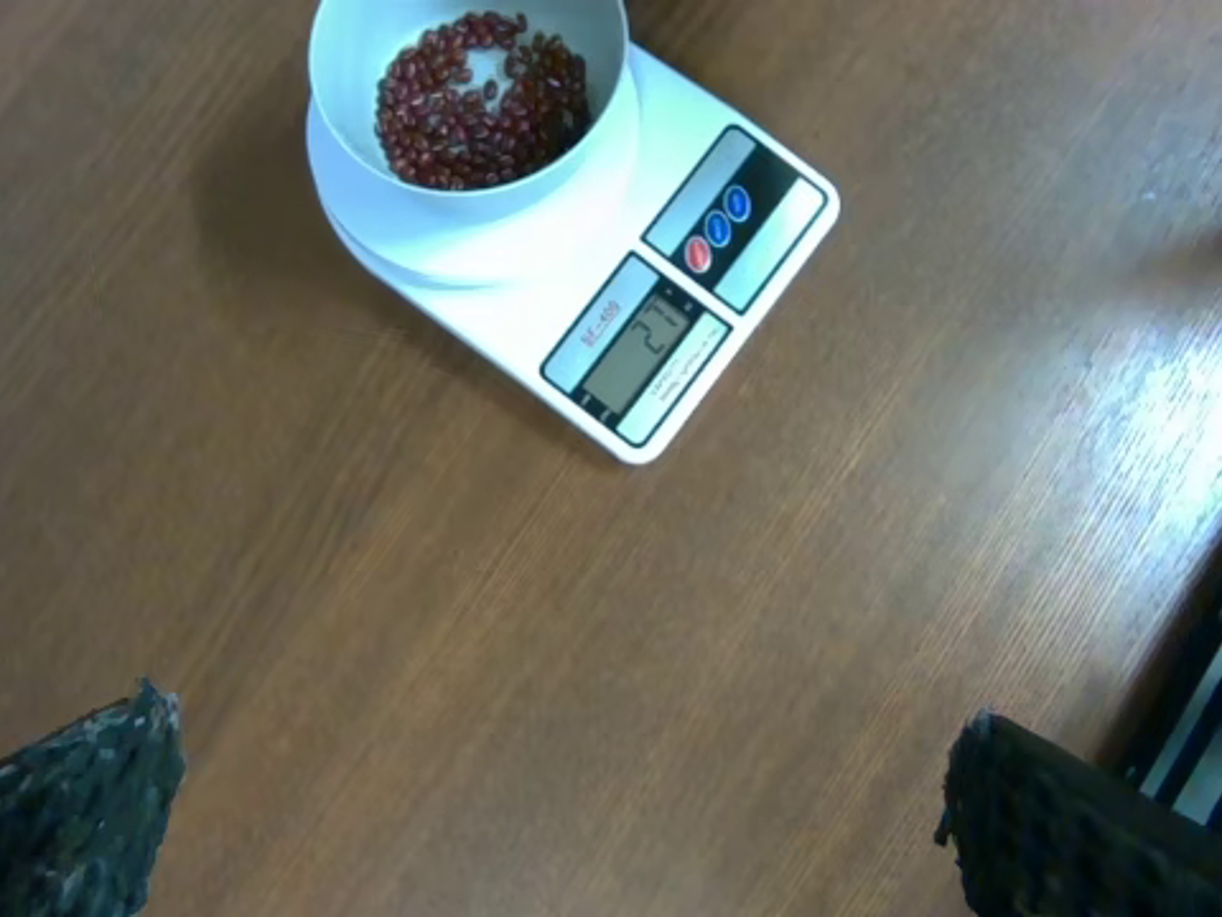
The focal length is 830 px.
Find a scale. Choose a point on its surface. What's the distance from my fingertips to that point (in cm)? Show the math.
Where the fingertips would meet: pixel (568, 753), depth ≈ 9.5 cm
Scale: pixel (607, 291), depth ≈ 35.5 cm
Ahead = object depth - fingertip depth = 35.5 - 9.5 = 26.0 cm
Right of the fingertips ≈ 1.4 cm
Down from the fingertips ≈ -10.6 cm
Total distance = sqrt(ahead^2 + right^2 + down^2) = sqrt(26.0^2 + 1.4^2 + (-10.6)^2) = 28.1 cm
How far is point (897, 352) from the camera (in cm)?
36.6
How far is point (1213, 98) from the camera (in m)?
0.376
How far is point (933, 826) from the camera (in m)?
0.335
